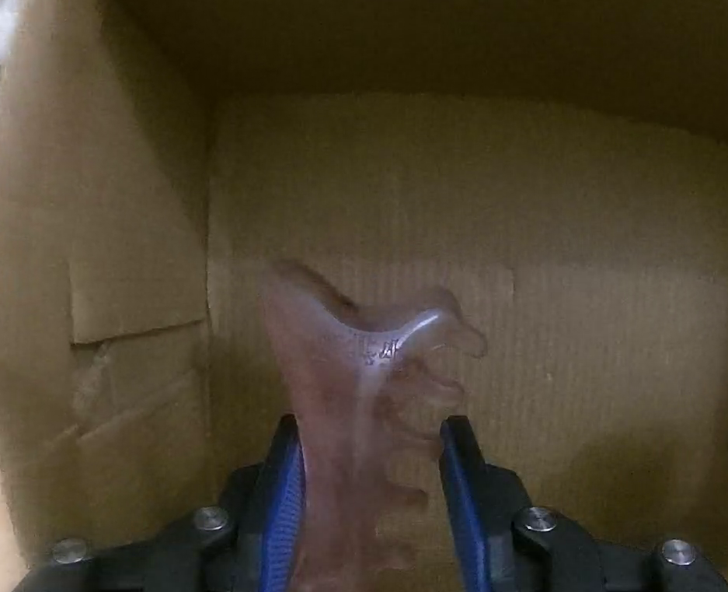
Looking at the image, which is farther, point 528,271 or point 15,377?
point 528,271

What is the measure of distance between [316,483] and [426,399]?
0.045 metres

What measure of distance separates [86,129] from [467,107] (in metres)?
0.117

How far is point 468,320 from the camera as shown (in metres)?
0.155

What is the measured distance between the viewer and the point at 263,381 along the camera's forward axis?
0.514 ft

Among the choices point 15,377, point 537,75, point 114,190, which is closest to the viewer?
point 15,377

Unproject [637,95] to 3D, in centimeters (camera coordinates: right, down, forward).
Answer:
(8.9, -6.6, 12.8)

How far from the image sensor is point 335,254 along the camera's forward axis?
154mm

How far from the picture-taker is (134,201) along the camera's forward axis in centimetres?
10.5

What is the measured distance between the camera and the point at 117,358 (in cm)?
10.0

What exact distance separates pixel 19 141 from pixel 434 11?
3.59 inches

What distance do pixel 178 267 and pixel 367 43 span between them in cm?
8.2

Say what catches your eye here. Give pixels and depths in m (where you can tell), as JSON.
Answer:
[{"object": "translucent pink comb", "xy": [355, 441]}, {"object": "open cardboard box", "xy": [534, 208], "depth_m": 0.153}]

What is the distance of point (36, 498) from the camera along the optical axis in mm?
67

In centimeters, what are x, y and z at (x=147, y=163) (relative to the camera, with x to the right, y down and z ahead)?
(-5.5, -3.3, 10.9)

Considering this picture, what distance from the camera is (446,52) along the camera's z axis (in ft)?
0.385

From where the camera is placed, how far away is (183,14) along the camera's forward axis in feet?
0.305

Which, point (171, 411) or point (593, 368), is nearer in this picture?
point (171, 411)
